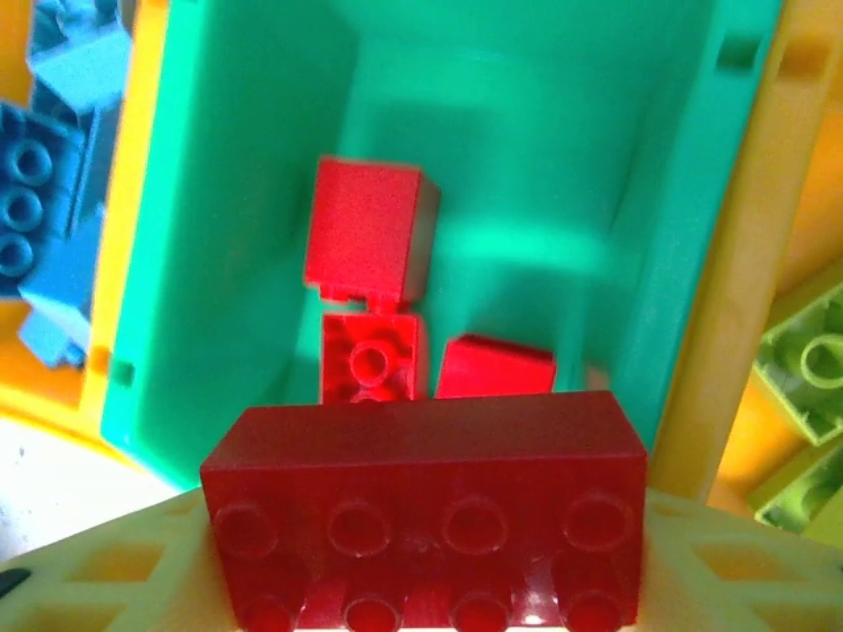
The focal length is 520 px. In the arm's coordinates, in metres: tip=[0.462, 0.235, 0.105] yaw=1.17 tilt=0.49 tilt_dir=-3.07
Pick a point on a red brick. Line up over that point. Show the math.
Red brick: at (424, 506)
Spot straight below the gripper: (431, 512)
Offset right in the picture ≈ 0.004 m
Offset up in the picture ≈ 0.010 m
Picture right, in the arm's axes = (cos(yaw), sin(yaw)) = (cos(1.17), sin(1.17)) = (0.390, 0.921)
Picture up, in the arm's axes = (-sin(yaw), cos(yaw)) = (-0.921, 0.390)
Move = offset right * picture right + offset up * picture up = 0.004 * (0.390, 0.921) + 0.010 * (-0.921, 0.390) = (-0.008, 0.008) m
Target = tip + move = (0.462, 0.235) + (-0.008, 0.008) = (0.454, 0.243) m
Length of the move = sqrt((-0.008)^2 + 0.008^2) = 0.011 m
Already lined up (within 0.02 m)? 0.011 < 0.02, so yes
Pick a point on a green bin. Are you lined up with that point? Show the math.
Green bin: at (527, 158)
Spot straight below the gripper: (431, 512)
Offset right in the picture ≈ 0.013 m
Offset up in the picture ≈ 0.086 m
Picture right, in the arm's axes = (cos(yaw), sin(yaw)) = (cos(1.17), sin(1.17)) = (0.390, 0.921)
Picture up, in the arm's axes = (-sin(yaw), cos(yaw)) = (-0.921, 0.390)
Move = offset right * picture right + offset up * picture up = 0.013 * (0.390, 0.921) + 0.086 * (-0.921, 0.390) = (-0.074, 0.046) m
Target = tip + move = (0.462, 0.235) + (-0.074, 0.046) = (0.388, 0.281) m
Length of the move = sqrt((-0.074)^2 + 0.046^2) = 0.087 m
Lined up (within 0.02 m)? 0.087 >= 0.02, so no
